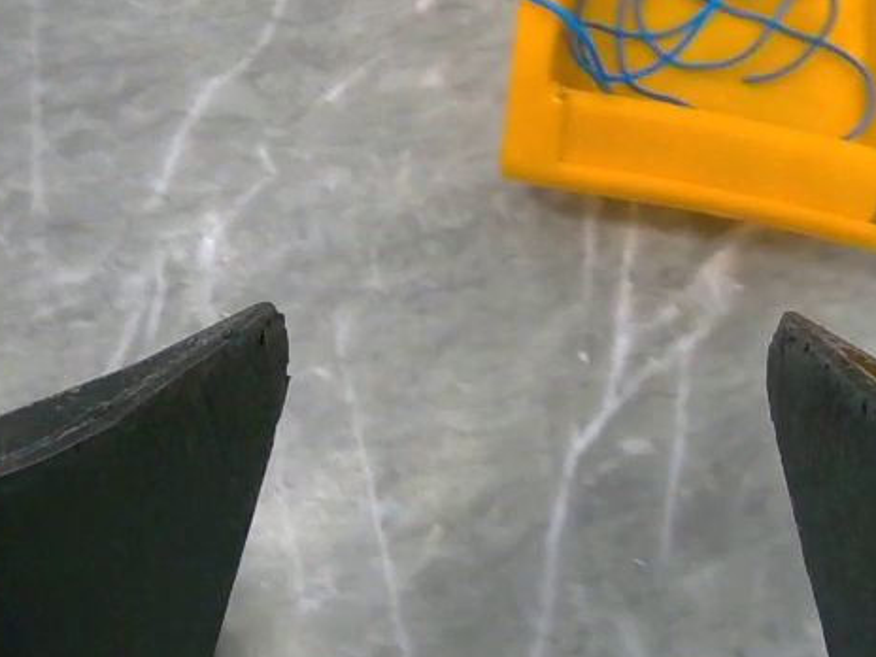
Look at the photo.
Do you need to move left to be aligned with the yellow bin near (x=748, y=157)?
Nope.
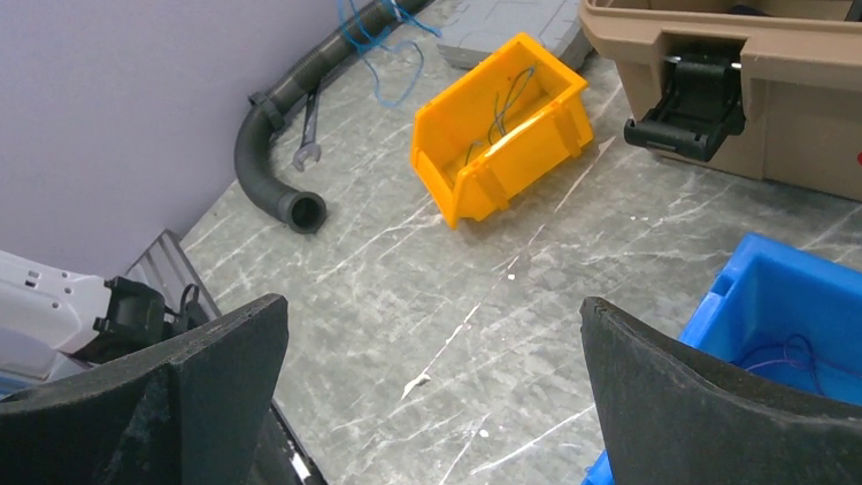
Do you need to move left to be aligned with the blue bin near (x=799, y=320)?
Nope.
